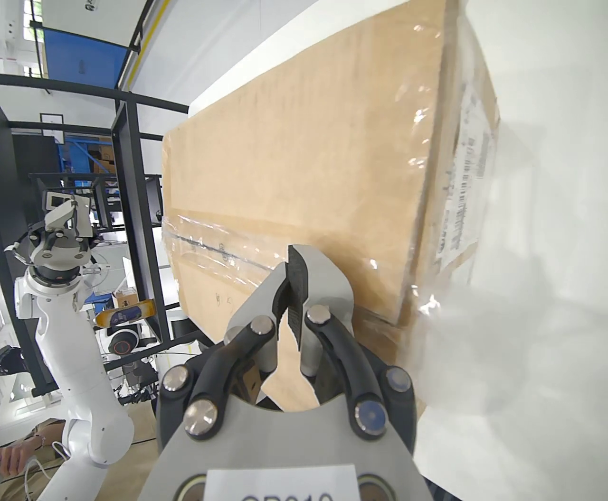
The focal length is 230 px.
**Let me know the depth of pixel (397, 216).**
~95 millimetres

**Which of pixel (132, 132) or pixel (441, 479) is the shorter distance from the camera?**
pixel (441, 479)

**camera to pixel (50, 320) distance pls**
~362 millimetres

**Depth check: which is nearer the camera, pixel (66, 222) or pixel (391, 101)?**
pixel (391, 101)

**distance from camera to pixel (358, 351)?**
~71 millimetres

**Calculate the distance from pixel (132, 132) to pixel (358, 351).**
~849 millimetres

